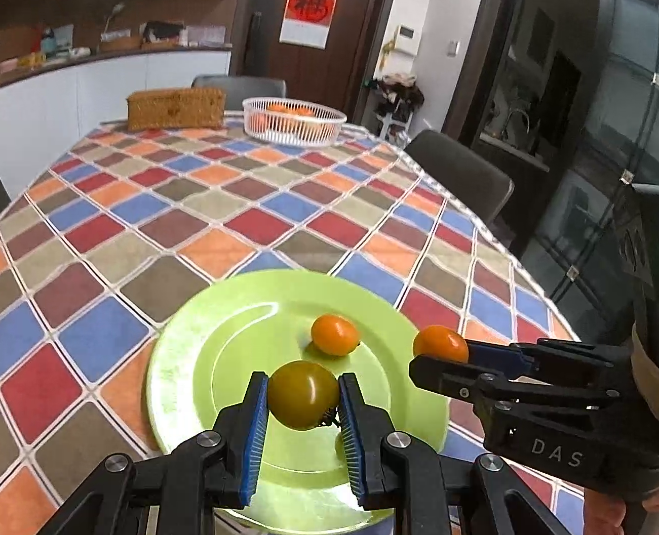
Question: I'd like the distance from the camera to the spot at pixel (x=357, y=53). [centimeters] Leave out the unit.
Answer: 192.0

Question: Guess how far the spot at pixel (x=217, y=370) is from the lens. [centimeters] Leave out the unit.
Answer: 20.3

Question: Is the spot at pixel (x=474, y=323) further away from the camera than the spot at pixel (x=452, y=60)? Answer yes or no.
Answer: No

Question: Quick check: how far is the spot at pixel (x=474, y=323) from the spot at pixel (x=436, y=59) (centimeters)? Leave out the unit.
Answer: 204.7

Question: Tell me which of the spot at pixel (x=237, y=322) and the spot at pixel (x=370, y=312) sits nearer to the lens.
Answer: spot at pixel (x=237, y=322)

